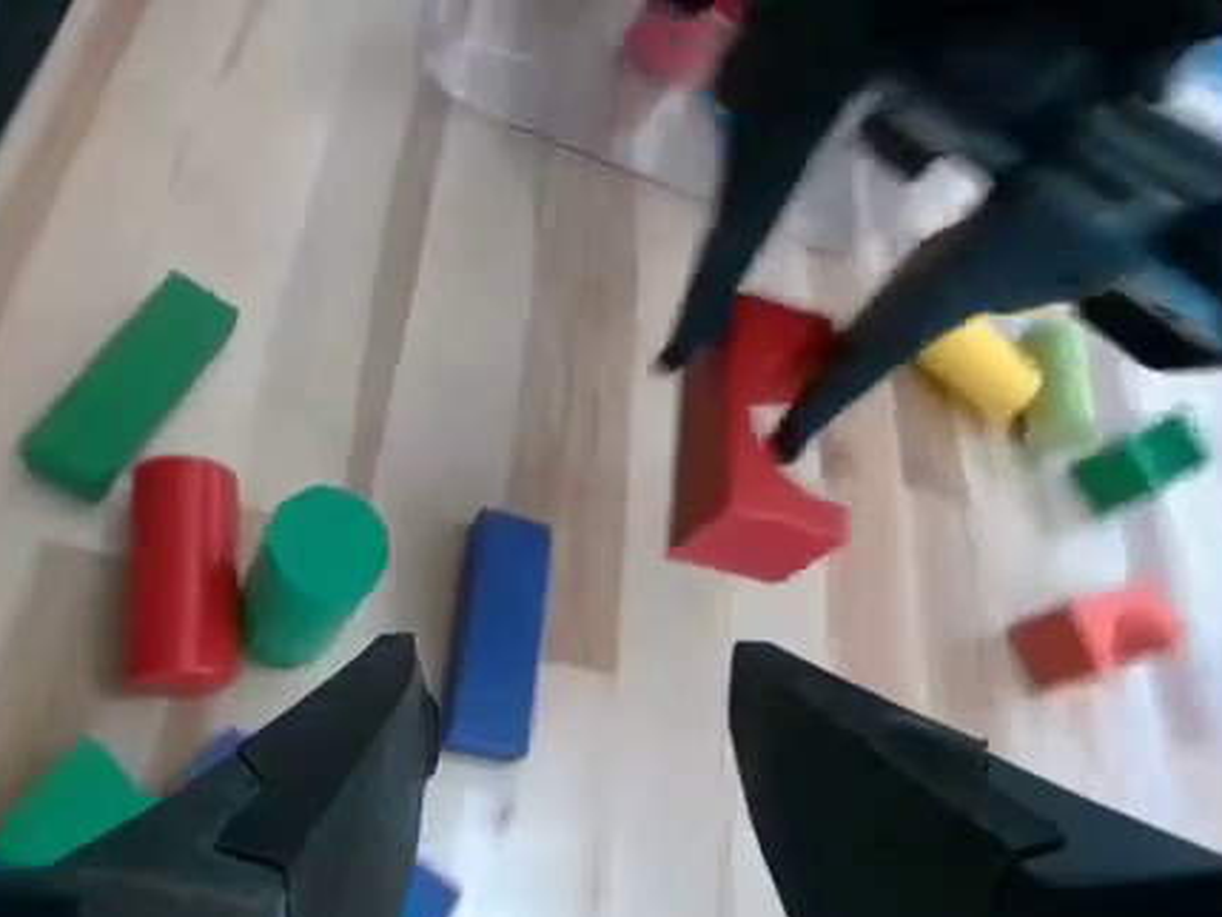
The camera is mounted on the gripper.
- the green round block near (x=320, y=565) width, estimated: 2.6 cm
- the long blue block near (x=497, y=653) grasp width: 2.8 cm
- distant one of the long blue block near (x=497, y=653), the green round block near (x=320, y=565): the long blue block
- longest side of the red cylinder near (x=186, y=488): 6.3 cm
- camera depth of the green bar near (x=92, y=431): 25.6 cm
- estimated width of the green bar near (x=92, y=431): 2.6 cm
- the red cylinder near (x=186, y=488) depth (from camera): 24.5 cm
